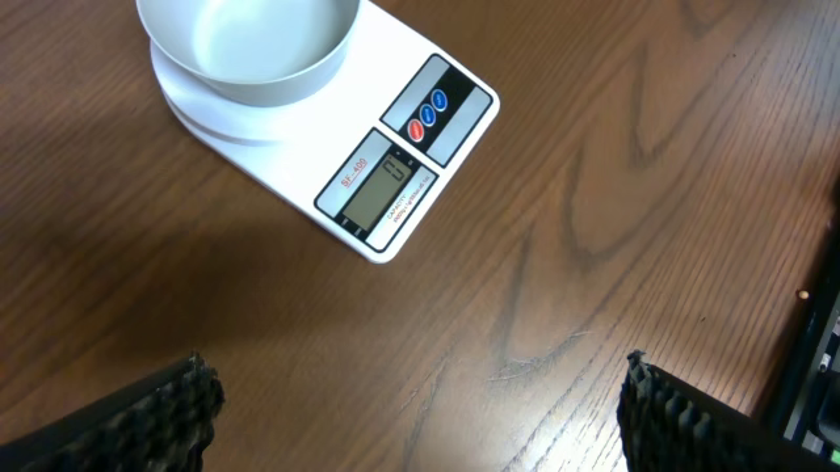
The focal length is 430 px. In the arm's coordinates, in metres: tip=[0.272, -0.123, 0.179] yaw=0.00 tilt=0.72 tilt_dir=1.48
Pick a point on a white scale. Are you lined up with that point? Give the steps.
White scale: pixel (357, 151)
Spot straight below the gripper: (396, 361)
Gap right in the picture ≈ -0.030 m
Gap up in the picture ≈ 0.134 m
Picture right, in the arm's axes = (cos(yaw), sin(yaw)) = (cos(0.00), sin(0.00)) = (1.000, 0.000)
Picture up, in the arm's axes = (-sin(yaw), cos(yaw)) = (0.000, 1.000)
Move = gap right × picture right + gap up × picture up = -0.030 × (1.000, 0.000) + 0.134 × (0.000, 1.000) = (-0.030, 0.134) m
Goal = tip + move = (0.272, -0.123) + (-0.030, 0.134) = (0.242, 0.011) m
Distance to move = √((-0.030)² + 0.134²) = 0.137 m
Lined up (within 0.02 m)? 0.137 ≥ 0.02, so no
